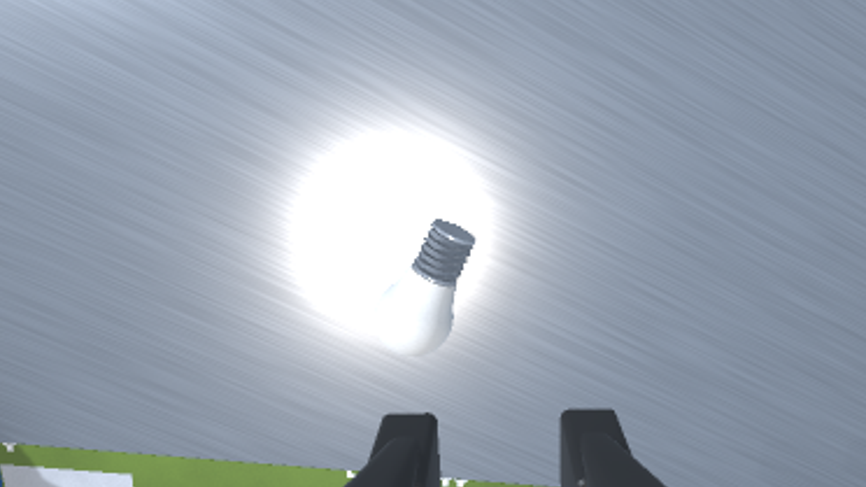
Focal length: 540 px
Measured along the approach axis, the fingertips are short of the bulb at pixel (424, 292) by 8.1 cm.
Straight-line range from the fingertips to the spot at pixel (133, 110): 16.8 cm.
Aiming the tool tip at the bulb at pixel (424, 292) without moving forward requires 2.3 cm left and 0.0 cm up.
